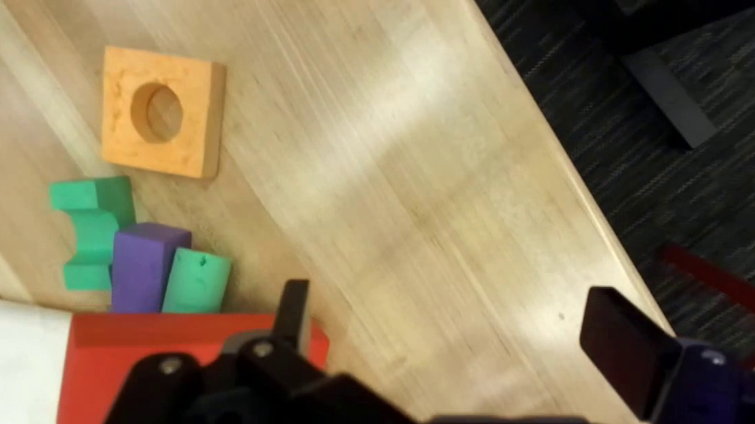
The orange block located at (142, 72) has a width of 7.9cm.
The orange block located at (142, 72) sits 32.4cm from the camera.
